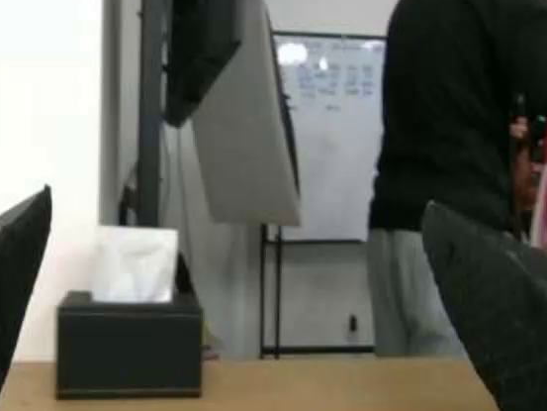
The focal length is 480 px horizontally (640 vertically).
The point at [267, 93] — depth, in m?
Looks like 1.82 metres.

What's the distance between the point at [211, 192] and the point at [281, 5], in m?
Around 1.36 metres, point to point.

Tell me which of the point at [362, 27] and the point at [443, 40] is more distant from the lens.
The point at [362, 27].

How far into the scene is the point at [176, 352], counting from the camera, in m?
Approximately 0.65 metres.

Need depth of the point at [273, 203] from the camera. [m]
Estimated at 2.03 metres.

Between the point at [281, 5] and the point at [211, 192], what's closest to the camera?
That would be the point at [211, 192].

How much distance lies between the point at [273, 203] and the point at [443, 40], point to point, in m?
They're about 0.87 metres apart.

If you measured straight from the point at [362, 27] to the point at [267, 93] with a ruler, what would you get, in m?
Roughly 1.66 metres.

